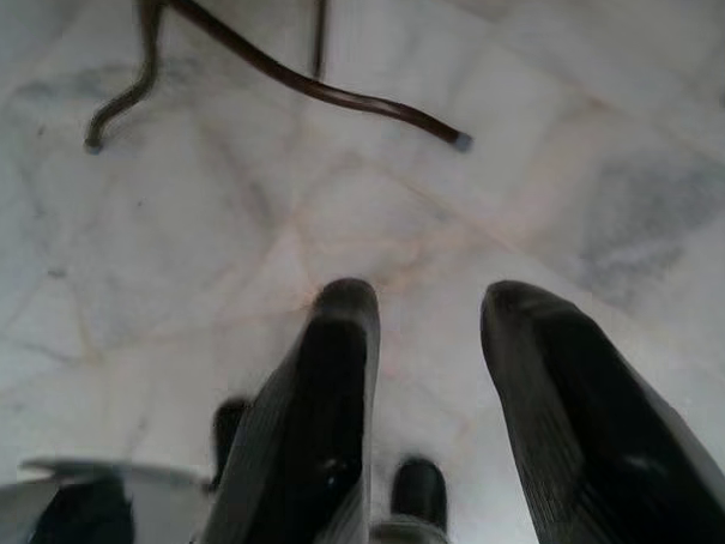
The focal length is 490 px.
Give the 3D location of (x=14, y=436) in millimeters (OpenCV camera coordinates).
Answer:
(-558, 265, 773)

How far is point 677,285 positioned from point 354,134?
1.671 feet

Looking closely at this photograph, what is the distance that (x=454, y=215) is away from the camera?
70.8 cm

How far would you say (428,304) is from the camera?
2.245 ft

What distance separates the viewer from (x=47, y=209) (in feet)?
2.858

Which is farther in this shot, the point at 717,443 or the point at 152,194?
the point at 152,194

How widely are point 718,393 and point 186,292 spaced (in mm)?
747

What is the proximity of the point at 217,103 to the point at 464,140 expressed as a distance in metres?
0.445

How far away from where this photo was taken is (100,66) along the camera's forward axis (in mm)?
905

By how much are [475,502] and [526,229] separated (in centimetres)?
37.1

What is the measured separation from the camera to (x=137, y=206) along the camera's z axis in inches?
32.92

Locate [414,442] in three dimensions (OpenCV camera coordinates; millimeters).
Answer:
(68, 227, 642)

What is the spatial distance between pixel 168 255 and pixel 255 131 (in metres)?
0.257

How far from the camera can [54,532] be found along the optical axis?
30.2 centimetres

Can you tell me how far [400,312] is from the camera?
2.263ft

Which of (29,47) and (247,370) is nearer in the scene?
(247,370)

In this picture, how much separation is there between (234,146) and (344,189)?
0.736ft

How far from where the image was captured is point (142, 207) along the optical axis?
32.80 inches

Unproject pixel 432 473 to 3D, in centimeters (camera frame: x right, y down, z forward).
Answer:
(8.8, 25.8, 61.8)

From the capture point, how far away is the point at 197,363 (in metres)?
0.733
